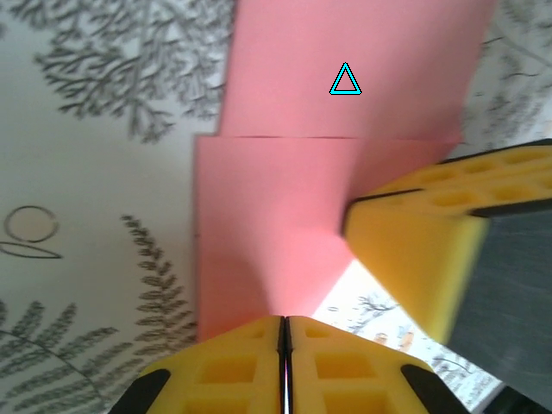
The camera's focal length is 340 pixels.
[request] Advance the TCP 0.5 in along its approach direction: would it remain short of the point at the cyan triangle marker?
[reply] yep
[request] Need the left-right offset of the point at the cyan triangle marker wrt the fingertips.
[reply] right 0.6 in
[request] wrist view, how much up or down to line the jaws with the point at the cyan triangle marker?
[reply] up 2.5 in
